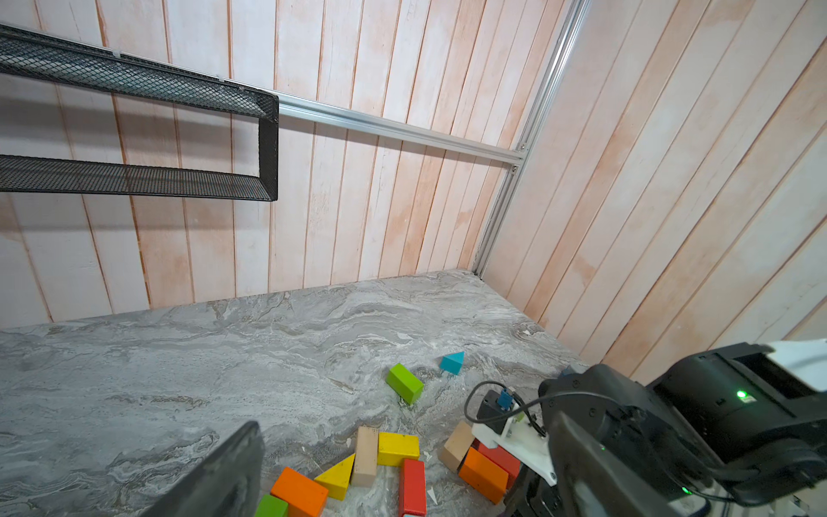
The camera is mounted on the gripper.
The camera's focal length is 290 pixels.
1. Aligning with the yellow brick seen at (397, 446). Lateral correction? Vertical correction (cm)?
1.1cm left / 29.5cm down
2. Ignoring left-right and up-down, how far ahead of the fingers along the gripper's pointing direction is the yellow brick seen at (397, 446) (cm)?
18.5cm
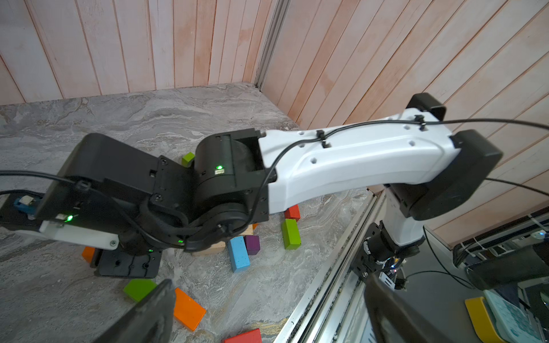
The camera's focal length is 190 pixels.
3. Aligning with the orange block seen at (189, 312). Lateral correction? Vertical correction (cm)?
12.1cm left / 21.7cm down
4. Ignoring left-right and up-down, how far ahead of the fingers along the gripper's pointing direction is the green brick seen at (290, 232) (cm)?
27.3cm
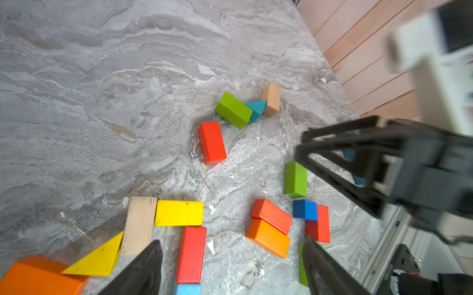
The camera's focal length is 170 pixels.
5. Aligning with the lime-green wooden brick seen at (230, 109). Lateral correction? Vertical correction (cm)?
0.3cm left / 2.0cm up
6. Ignoring left-right and up-down, how far ahead of the fingers along the gripper's pointing direction is the small red wooden block seen at (214, 153) (cm)?
16.0cm
